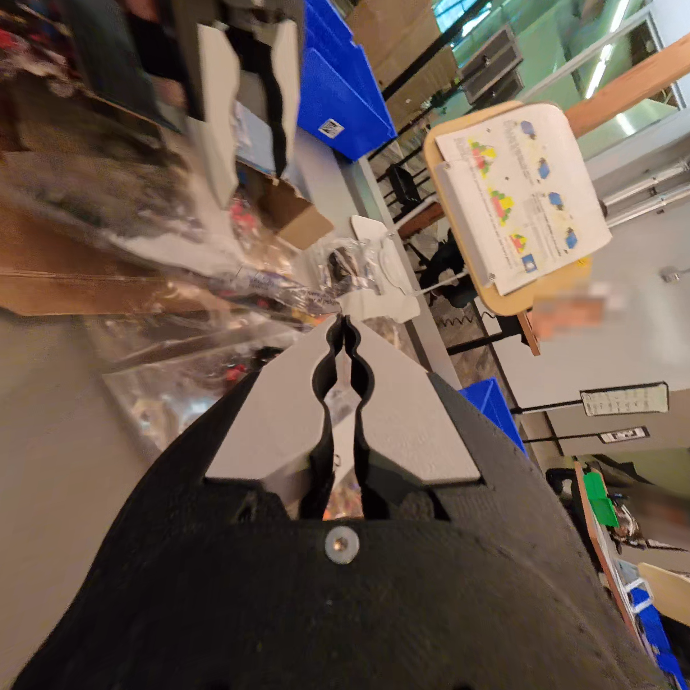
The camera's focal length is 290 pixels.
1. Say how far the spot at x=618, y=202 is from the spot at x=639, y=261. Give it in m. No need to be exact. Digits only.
0.7
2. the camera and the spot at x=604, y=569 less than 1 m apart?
No.
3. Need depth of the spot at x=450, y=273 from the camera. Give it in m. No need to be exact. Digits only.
3.2
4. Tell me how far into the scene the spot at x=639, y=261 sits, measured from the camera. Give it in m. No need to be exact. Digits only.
3.4
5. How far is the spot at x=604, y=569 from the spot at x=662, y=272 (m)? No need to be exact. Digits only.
3.5
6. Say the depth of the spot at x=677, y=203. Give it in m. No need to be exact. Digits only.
3.1
